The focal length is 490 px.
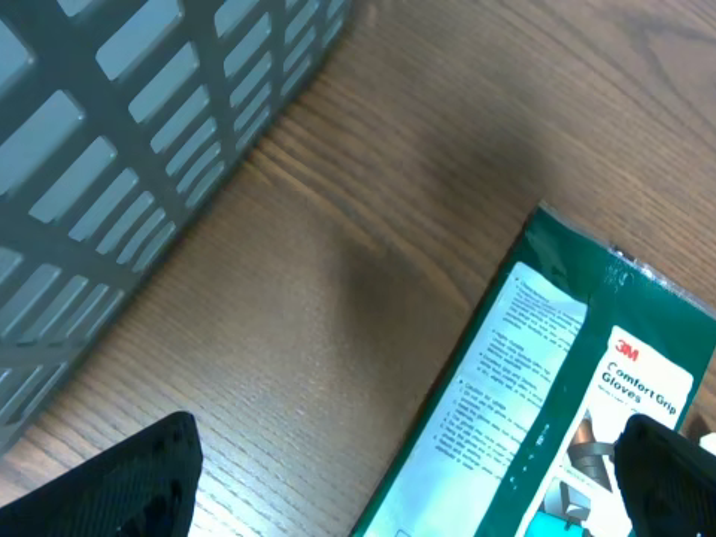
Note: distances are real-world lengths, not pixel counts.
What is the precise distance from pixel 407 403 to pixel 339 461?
0.155ft

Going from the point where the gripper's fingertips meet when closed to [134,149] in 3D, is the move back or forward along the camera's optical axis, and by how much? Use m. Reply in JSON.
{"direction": "forward", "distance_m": 0.057}

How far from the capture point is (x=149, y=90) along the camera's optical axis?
0.139 m

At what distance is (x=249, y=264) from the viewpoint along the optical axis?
27.8 cm

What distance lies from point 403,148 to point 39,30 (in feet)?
0.736

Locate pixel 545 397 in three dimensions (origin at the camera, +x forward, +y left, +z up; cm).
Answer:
(25.8, -10.4, -7.1)

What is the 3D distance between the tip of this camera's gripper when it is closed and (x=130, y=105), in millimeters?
111

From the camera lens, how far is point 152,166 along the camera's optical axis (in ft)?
0.550

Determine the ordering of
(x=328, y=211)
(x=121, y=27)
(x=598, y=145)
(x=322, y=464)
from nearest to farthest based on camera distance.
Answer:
(x=121, y=27), (x=322, y=464), (x=328, y=211), (x=598, y=145)

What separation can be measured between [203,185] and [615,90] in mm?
282

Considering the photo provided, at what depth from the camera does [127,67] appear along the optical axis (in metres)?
0.125

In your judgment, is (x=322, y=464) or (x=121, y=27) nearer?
(x=121, y=27)

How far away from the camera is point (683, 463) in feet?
0.226

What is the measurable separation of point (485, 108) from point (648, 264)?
14.7 cm

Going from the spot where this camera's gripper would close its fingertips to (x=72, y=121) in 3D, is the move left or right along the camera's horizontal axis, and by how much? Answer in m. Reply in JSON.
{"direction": "left", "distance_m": 0.075}

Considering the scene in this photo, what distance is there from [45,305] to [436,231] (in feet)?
0.646

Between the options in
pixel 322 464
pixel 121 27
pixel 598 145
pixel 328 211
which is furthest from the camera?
pixel 598 145

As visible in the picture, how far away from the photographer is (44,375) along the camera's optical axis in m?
0.203

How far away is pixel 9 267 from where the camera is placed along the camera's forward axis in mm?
133

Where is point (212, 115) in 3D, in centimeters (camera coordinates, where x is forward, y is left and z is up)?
(18.5, 5.3, 5.7)

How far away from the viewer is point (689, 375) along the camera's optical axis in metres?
0.272

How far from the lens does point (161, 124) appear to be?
0.510 feet

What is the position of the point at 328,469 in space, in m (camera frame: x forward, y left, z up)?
(0.257, 0.015, -0.106)

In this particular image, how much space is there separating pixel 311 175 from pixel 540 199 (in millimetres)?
145

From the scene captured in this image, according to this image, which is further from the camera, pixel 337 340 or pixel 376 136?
pixel 376 136

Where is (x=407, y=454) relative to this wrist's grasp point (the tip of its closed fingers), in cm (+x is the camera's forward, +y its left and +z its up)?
(15.4, -1.8, -6.2)
